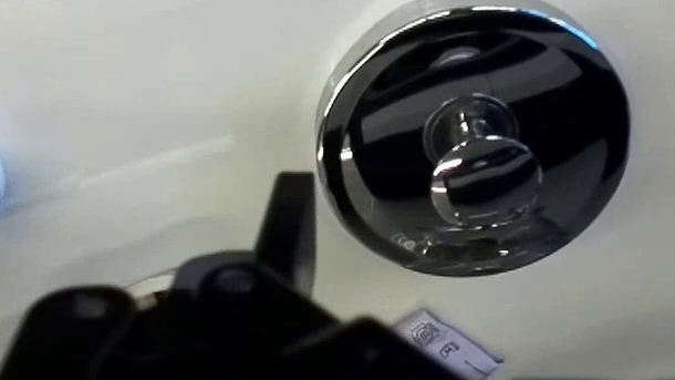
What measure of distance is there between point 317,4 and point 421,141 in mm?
67

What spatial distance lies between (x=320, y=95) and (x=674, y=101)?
0.481ft

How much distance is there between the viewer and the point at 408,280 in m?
0.380

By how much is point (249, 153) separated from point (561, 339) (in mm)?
183

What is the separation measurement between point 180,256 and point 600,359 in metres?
0.213

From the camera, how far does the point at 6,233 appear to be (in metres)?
0.361

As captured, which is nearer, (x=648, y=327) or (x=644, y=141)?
(x=644, y=141)

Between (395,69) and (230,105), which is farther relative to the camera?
(230,105)

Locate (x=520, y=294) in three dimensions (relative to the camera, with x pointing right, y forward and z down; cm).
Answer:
(8.7, 38.7, 4.9)

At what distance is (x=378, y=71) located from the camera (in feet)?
0.995

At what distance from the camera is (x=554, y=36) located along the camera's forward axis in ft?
0.973

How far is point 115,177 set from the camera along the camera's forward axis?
1.135 ft

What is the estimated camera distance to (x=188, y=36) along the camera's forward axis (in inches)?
12.20

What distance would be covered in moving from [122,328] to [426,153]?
0.739 feet

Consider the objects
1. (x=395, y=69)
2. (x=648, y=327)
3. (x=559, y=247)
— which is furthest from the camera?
(x=648, y=327)

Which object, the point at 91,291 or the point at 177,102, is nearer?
the point at 91,291

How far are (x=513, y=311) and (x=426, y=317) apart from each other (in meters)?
0.042

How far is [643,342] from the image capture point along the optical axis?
15.98 inches

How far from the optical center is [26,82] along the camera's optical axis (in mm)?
320

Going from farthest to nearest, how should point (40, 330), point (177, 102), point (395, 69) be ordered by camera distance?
point (177, 102) → point (395, 69) → point (40, 330)

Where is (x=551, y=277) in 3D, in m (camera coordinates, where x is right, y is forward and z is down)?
(0.101, 0.382, 0.041)

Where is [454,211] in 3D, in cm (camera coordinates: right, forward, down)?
(4.8, 33.0, 0.8)

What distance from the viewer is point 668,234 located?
0.368 m
